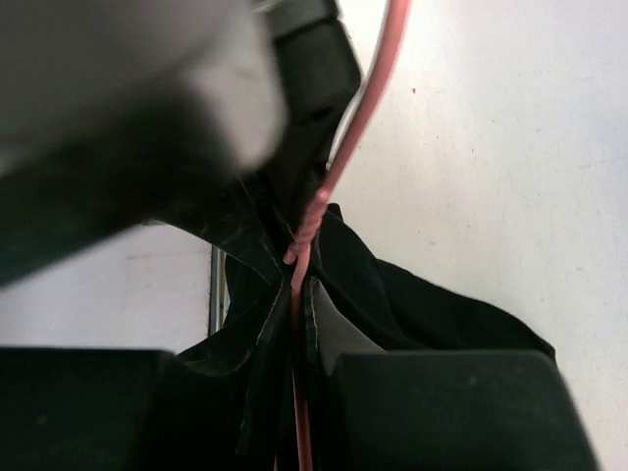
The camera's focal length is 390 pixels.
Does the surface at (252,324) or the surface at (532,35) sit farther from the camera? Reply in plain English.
The surface at (532,35) is deeper.
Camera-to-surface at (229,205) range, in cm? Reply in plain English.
It's 10.5 centimetres away.
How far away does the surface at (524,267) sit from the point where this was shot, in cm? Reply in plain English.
Maybe 40.2 centimetres.
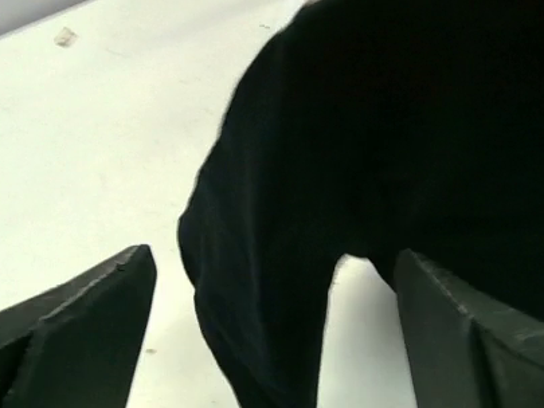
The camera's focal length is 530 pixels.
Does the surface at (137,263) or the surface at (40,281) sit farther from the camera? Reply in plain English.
The surface at (40,281) is deeper.
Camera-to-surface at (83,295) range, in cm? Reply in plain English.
It's 10.6 centimetres away.
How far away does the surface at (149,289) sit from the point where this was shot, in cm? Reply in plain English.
Maybe 15.1 centimetres.
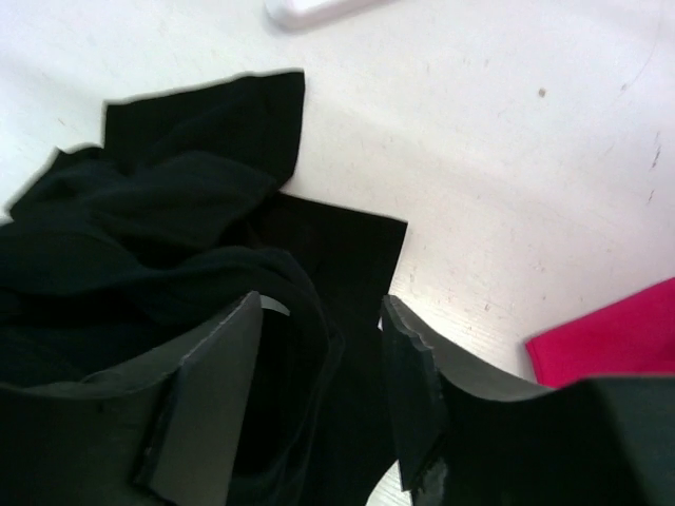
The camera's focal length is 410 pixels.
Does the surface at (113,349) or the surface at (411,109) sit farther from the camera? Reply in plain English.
The surface at (411,109) is deeper.
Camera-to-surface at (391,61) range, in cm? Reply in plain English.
It's 36.8 centimetres away.
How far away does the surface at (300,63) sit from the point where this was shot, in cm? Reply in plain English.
Maybe 36.8 centimetres.
